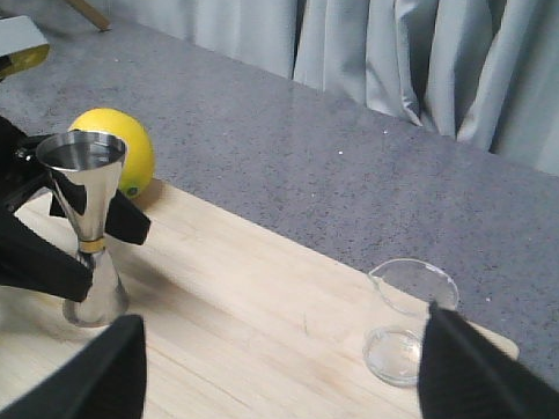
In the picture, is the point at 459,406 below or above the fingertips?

below

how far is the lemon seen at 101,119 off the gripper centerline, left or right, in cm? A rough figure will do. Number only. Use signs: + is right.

-15

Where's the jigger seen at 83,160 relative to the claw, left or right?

left

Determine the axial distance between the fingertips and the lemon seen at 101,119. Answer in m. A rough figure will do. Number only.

0.35

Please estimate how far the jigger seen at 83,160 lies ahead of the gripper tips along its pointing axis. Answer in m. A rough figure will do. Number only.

0.20

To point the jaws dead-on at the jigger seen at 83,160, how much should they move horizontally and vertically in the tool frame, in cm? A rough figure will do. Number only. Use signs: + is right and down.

[-11, 2]

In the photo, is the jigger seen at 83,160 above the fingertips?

yes

